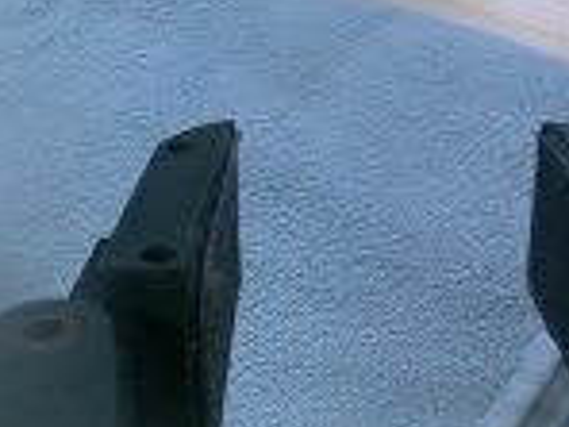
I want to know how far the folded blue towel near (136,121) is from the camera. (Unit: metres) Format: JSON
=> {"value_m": 0.300}
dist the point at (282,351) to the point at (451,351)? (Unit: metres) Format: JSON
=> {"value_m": 0.045}
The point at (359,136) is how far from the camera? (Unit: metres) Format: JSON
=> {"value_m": 0.272}
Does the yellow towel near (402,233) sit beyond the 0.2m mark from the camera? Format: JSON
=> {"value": null}
